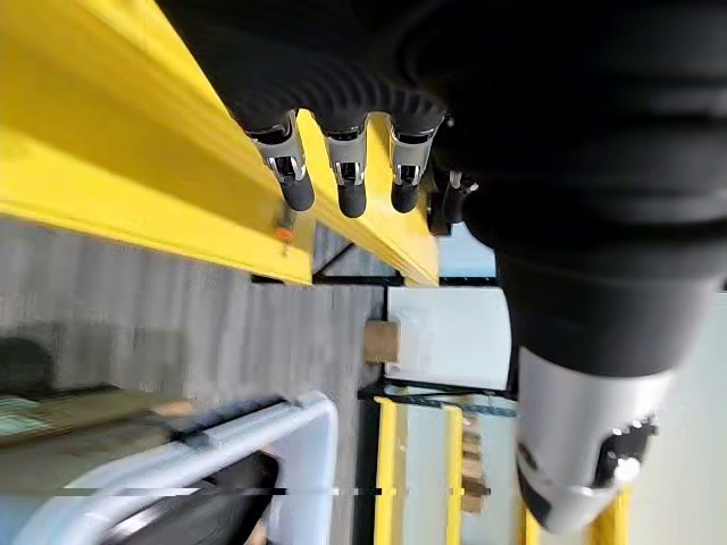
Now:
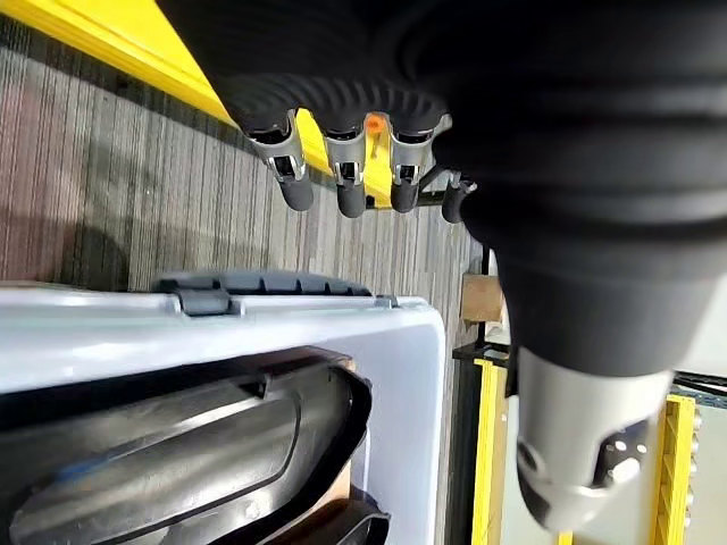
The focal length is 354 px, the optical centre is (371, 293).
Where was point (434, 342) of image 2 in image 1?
[328, 426]
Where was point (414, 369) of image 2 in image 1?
[310, 444]
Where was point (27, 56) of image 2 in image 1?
out of view
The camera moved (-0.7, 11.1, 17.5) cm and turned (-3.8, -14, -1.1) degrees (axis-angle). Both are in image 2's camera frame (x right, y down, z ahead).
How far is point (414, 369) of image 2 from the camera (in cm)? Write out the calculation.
Match in image 1: (310, 444)
Lens distortion: small
With the camera's turn undone = (310, 444) rotated by (3.8, 14, 1.1) degrees = (395, 415)
Shift in y = 415 − 369 = 46 px
Pixels from centre = 415 − 293 = 122 px
Depth = (focal length × move down − pixels from centre × move ahead) / shift = (354 × 11.1 − 122 × 17.5) / 46 = (3929.4 − 2135) / 46 = 1794.4 / 46 = 39.0 cm
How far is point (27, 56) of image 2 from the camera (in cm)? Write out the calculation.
Match in image 1: out of view, so can't triangulate
Depth by eye ≈ 40.7 cm
